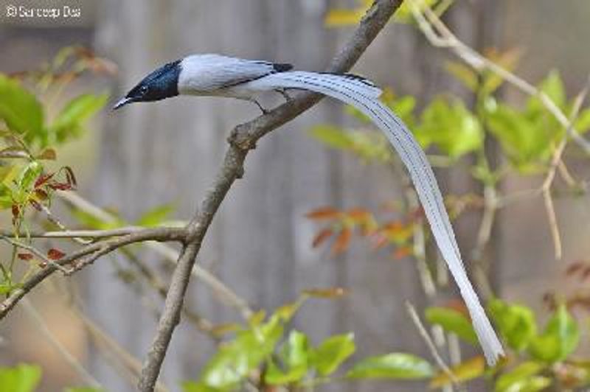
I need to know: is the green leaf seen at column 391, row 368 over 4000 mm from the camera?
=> no
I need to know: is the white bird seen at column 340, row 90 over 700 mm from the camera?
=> yes
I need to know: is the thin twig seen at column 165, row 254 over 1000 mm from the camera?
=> yes
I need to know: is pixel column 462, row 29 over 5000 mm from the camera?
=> no
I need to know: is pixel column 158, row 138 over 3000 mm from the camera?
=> no
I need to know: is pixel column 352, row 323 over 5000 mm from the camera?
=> no
